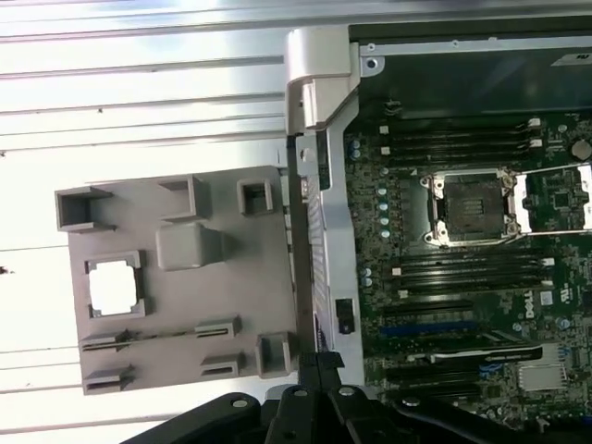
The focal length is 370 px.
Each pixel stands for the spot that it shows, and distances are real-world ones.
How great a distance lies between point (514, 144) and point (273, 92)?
25.0 centimetres

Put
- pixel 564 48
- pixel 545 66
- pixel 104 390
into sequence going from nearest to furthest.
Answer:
1. pixel 564 48
2. pixel 545 66
3. pixel 104 390

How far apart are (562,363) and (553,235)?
0.126 meters

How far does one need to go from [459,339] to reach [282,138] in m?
0.254

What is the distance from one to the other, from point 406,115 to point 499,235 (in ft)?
0.494

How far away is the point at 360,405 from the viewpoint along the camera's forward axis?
10.4 centimetres

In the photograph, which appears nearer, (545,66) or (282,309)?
(545,66)

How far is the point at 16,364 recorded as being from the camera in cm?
36.6

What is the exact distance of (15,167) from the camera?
373 mm

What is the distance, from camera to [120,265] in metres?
0.351

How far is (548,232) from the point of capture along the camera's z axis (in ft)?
1.189

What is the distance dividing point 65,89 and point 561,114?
1.678 ft

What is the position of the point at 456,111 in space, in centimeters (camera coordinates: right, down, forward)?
(16.0, -11.4, 35.9)

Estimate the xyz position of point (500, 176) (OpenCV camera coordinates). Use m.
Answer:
(0.206, -0.051, 0.364)

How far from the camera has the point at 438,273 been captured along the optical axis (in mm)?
359

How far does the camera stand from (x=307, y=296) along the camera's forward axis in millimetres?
358

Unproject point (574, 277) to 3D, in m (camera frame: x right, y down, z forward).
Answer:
(0.281, 0.051, 0.363)

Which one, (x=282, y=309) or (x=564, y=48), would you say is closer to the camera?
(x=564, y=48)

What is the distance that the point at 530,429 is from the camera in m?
0.357

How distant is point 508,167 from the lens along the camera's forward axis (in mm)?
362

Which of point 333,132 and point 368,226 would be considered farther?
point 368,226

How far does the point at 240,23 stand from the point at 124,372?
1.226 ft

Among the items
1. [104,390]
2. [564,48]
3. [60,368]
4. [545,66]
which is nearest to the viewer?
[564,48]
